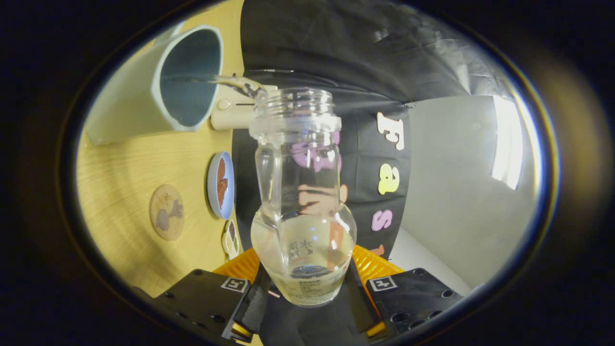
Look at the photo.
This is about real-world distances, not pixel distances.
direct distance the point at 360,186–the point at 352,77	84.3 cm
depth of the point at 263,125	6.6 cm
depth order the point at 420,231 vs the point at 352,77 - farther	The point at 420,231
